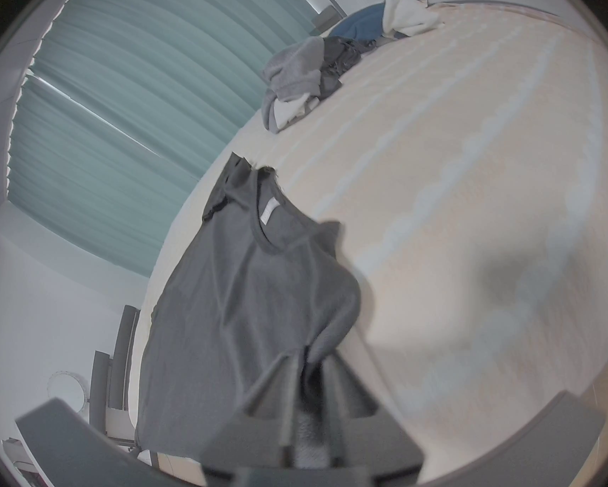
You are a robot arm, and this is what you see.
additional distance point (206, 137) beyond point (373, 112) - 1106 mm
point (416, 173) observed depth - 116 mm
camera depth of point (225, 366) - 162 mm
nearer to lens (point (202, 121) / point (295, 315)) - point (295, 315)
